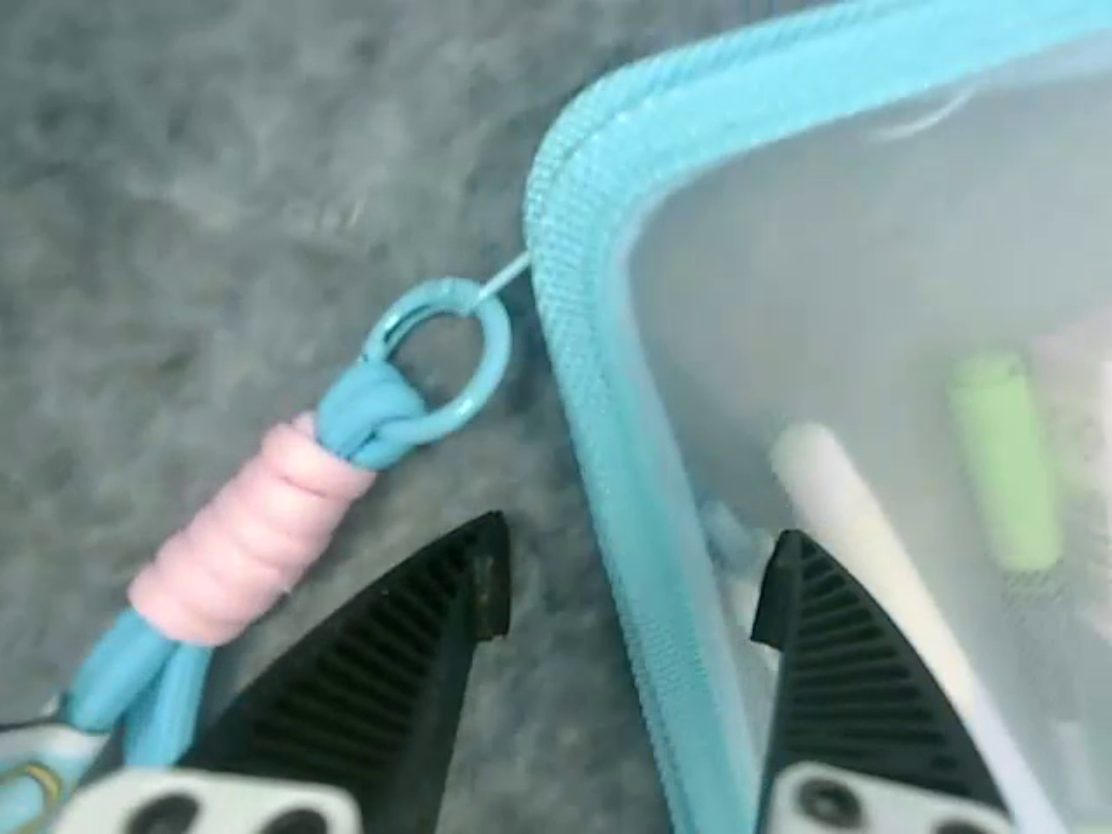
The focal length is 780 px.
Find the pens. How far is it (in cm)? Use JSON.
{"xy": [1006, 459], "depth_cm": 13.3}
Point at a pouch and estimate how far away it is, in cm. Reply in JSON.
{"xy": [600, 372], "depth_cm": 11.1}
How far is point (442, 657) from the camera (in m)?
0.097
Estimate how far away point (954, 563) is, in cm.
13.9
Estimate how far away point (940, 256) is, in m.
0.122
